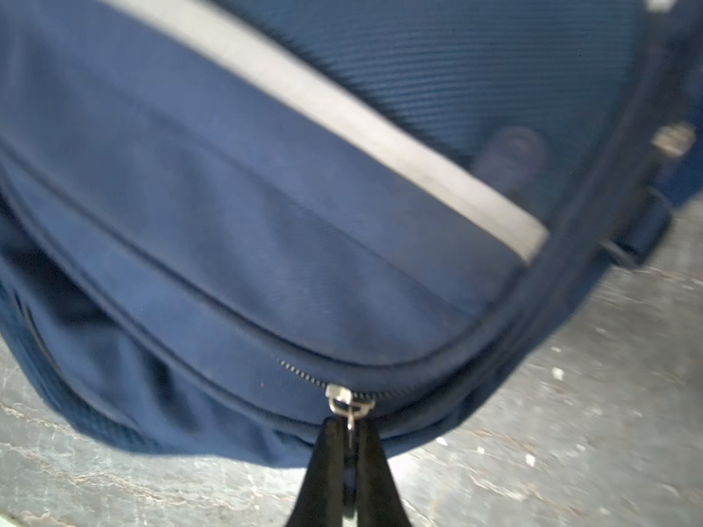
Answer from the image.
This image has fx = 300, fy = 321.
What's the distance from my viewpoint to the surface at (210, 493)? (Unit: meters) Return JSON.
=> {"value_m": 0.211}
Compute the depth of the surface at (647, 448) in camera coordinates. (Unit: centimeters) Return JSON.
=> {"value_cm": 19.3}
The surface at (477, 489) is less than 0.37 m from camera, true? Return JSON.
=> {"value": true}
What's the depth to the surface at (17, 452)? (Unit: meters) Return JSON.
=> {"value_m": 0.221}
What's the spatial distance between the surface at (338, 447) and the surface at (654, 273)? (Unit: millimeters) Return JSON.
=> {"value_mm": 237}
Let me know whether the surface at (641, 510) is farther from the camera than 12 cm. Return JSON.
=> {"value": true}
